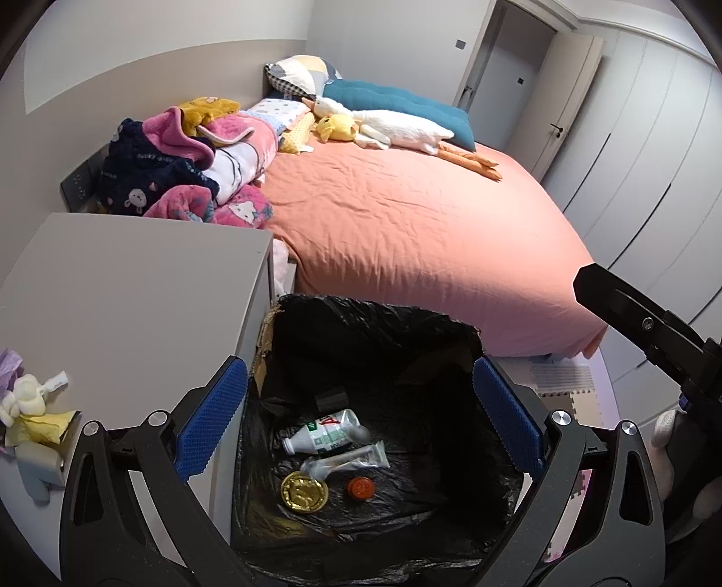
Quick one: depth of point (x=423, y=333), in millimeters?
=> Estimated at 423 mm.
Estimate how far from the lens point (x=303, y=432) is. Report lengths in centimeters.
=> Estimated at 42.3 cm.
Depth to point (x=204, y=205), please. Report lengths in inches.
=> 17.1 in or so.
